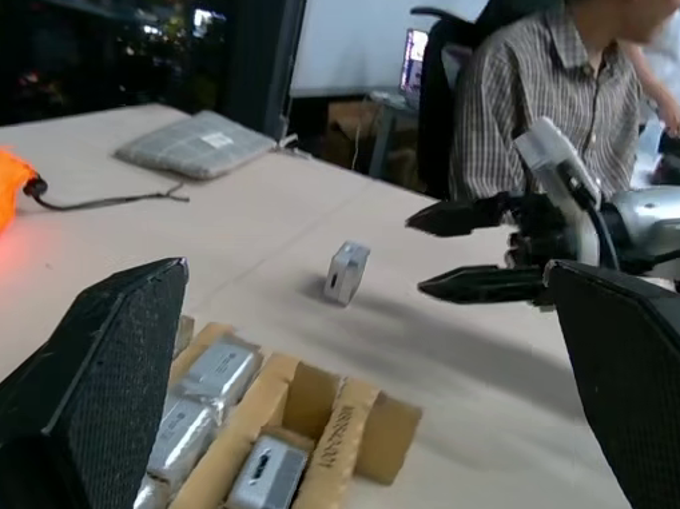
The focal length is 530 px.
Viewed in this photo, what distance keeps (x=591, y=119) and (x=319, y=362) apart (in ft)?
2.525

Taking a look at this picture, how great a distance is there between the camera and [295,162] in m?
0.725

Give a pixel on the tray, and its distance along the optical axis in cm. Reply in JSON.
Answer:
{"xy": [360, 428], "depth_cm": 26.2}

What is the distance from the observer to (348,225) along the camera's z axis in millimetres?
573

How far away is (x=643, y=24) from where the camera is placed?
0.864 metres

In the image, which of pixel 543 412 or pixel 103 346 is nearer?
pixel 103 346

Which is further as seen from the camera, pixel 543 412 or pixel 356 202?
pixel 356 202

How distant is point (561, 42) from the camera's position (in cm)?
87.3

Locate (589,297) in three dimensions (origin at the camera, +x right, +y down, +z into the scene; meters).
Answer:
(0.041, 0.007, 0.090)

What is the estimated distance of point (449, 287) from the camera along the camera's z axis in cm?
35.2

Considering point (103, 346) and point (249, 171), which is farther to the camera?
point (249, 171)

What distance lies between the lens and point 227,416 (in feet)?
0.796

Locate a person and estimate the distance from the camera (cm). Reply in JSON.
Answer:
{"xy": [559, 75], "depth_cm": 88.4}

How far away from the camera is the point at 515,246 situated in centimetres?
36.4

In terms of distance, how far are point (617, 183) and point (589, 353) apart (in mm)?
994

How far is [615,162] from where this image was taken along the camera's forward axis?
95.8 cm

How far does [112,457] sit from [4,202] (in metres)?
0.392

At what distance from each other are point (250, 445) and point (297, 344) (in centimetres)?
13.6

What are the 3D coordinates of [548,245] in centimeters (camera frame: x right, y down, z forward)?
(13.1, -0.6, 34.0)
